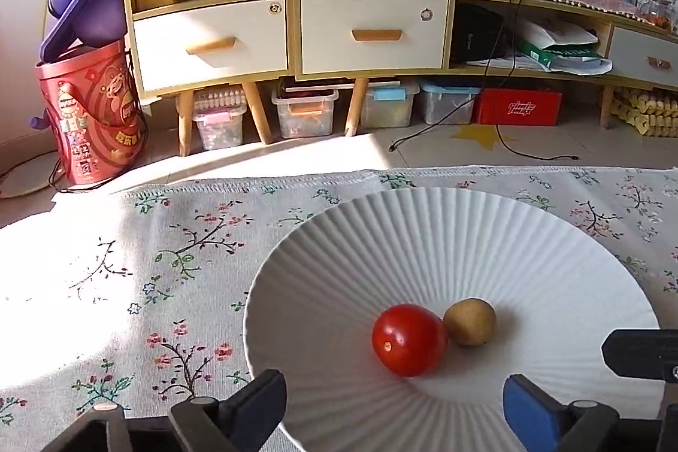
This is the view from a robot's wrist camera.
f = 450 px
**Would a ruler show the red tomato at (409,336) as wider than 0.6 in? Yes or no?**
yes

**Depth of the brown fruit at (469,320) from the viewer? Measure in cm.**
22.6

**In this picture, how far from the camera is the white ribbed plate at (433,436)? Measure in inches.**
7.3

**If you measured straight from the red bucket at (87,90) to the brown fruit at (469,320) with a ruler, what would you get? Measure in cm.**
108.3

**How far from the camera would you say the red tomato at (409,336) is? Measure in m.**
0.207

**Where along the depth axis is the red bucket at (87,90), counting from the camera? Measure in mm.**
814

